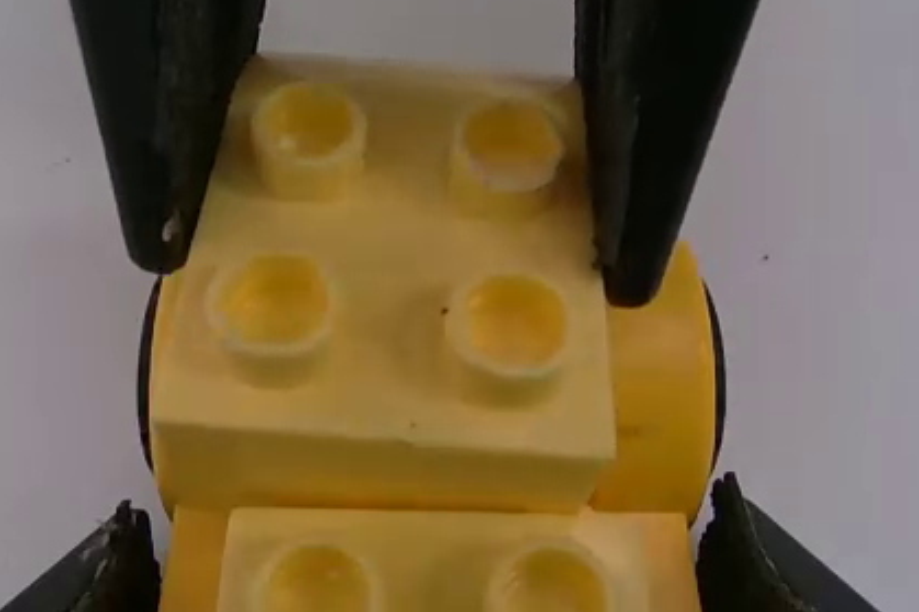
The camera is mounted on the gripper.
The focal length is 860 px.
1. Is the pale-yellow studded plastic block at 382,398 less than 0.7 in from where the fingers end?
No.
